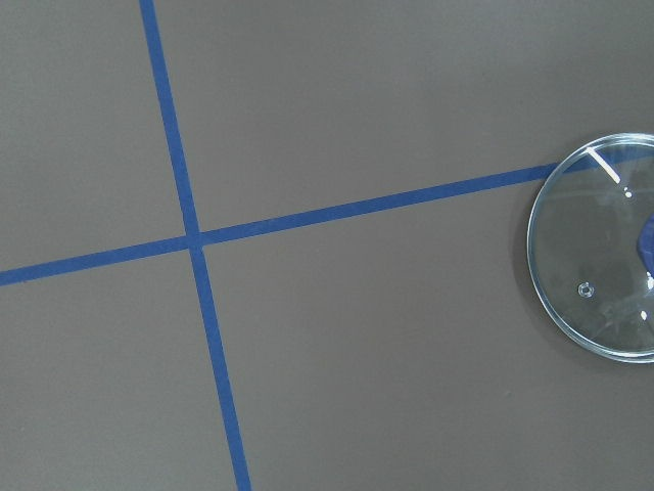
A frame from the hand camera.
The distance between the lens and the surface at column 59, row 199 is 13.5 inches.
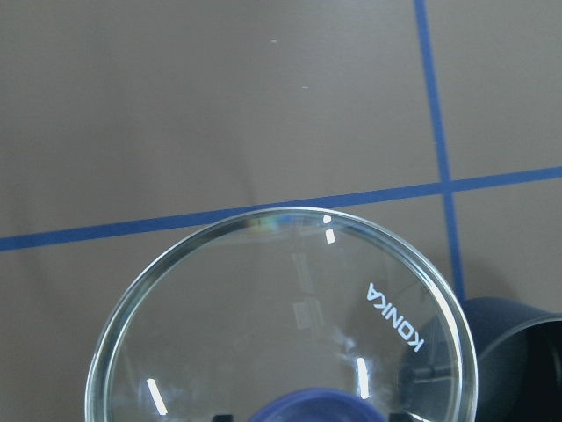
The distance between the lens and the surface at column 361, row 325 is 8.7 inches.
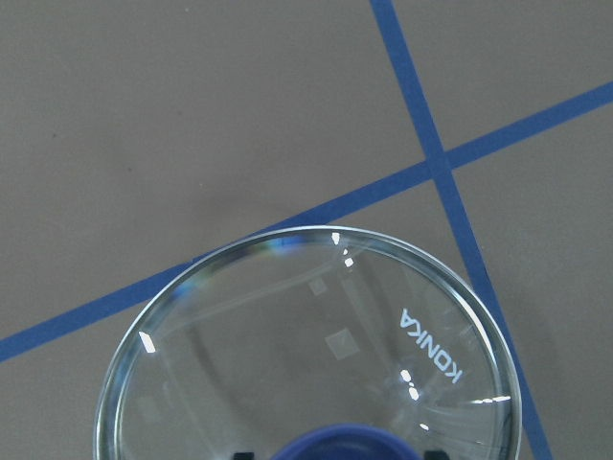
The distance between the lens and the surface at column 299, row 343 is 8.3 inches.
